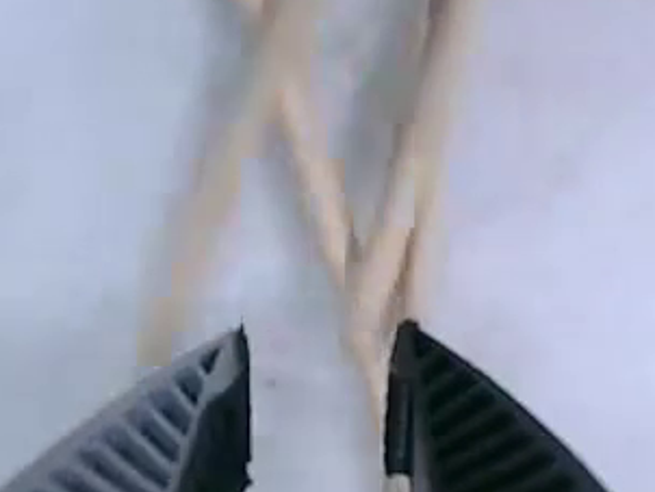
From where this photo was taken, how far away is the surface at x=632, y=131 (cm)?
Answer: about 13.8 cm
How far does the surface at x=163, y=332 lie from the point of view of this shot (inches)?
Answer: about 6.2 in
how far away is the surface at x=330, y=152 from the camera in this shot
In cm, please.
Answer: about 14.2 cm
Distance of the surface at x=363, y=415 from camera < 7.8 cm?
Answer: no
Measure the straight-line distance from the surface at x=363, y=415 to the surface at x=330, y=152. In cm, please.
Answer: about 4.6 cm
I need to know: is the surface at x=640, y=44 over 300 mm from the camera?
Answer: no
